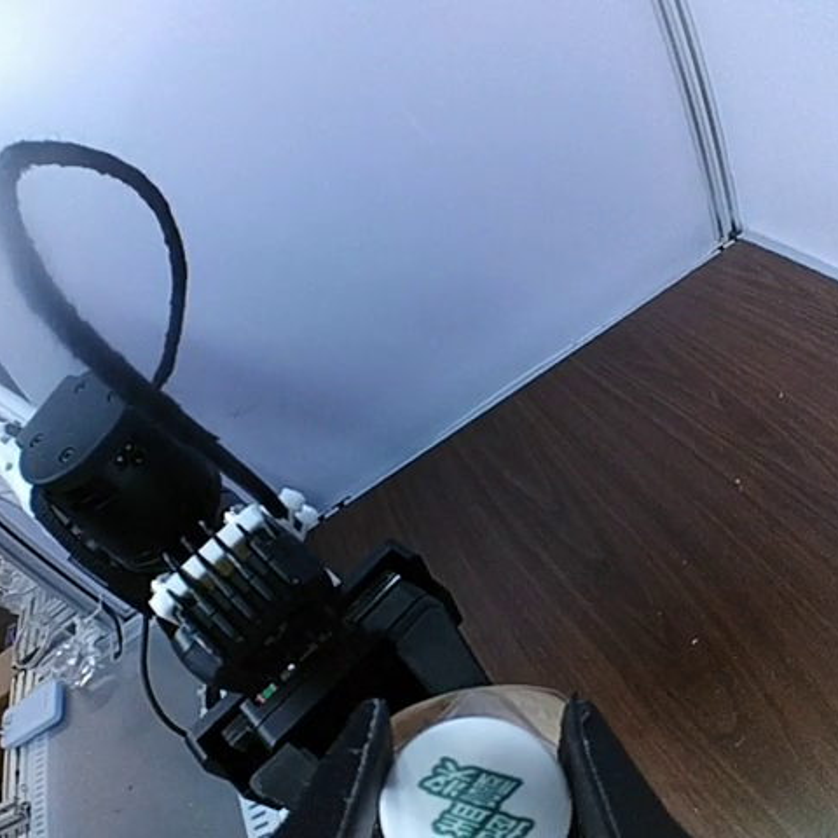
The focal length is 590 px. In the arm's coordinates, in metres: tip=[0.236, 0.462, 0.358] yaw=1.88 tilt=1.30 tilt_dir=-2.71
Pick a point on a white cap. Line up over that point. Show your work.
White cap: pixel (475, 776)
Spot straight below the gripper: (476, 733)
Gap right in the image: about 0.005 m
Gap up in the image: about -0.011 m
Image right, in the arm's axes = (cos(yaw), sin(yaw)) = (cos(1.88), sin(1.88)) = (-0.304, 0.953)
Image up, in the arm's axes = (-sin(yaw), cos(yaw)) = (-0.953, -0.304)
Move = gap right * image right + gap up * image up = 0.005 * (-0.304, 0.953) + (-0.011) * (-0.953, -0.304) = (0.009, 0.008) m
Target = tip + move = (0.236, 0.462) + (0.009, 0.008) = (0.245, 0.470) m
Distance to move = sqrt(0.009^2 + 0.008^2) = 0.012 m
Already lined up (within 0.02 m)? 0.012 < 0.02, so yes
